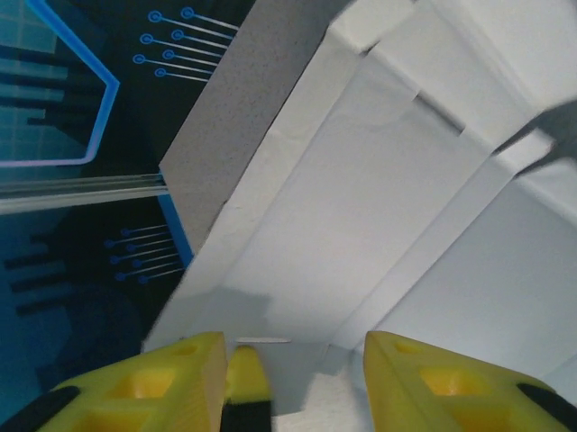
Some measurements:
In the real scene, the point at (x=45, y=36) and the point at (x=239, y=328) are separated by 438 millimeters, point to point.
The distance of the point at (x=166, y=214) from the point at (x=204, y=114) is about 292 millimeters.
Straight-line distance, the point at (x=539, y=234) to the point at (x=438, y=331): 109 millimeters.
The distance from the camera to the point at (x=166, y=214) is 821 millimeters.
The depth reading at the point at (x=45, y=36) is 424 millimeters.
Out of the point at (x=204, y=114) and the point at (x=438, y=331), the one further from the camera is the point at (x=204, y=114).
